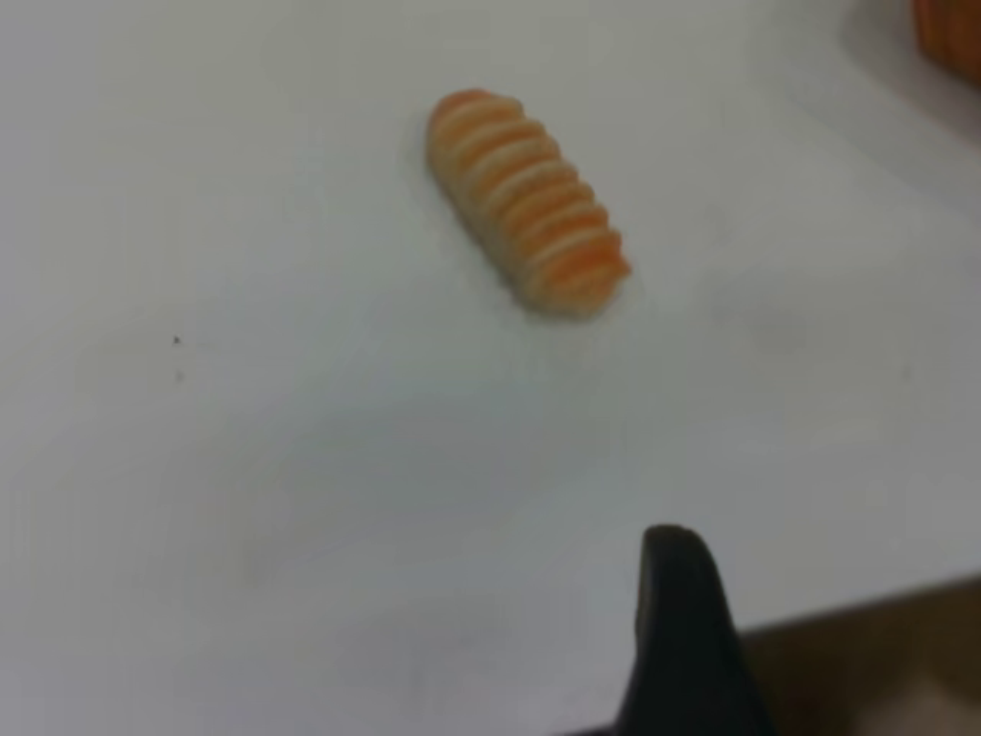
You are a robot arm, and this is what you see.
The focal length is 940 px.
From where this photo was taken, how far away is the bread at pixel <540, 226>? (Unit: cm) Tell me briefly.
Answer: The bread at pixel <540, 226> sits 42.1 cm from the camera.
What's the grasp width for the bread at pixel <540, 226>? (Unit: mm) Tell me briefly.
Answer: The bread at pixel <540, 226> has a width of 56 mm.
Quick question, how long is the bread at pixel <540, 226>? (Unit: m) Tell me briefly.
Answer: The estimated length of the bread at pixel <540, 226> is 0.123 m.
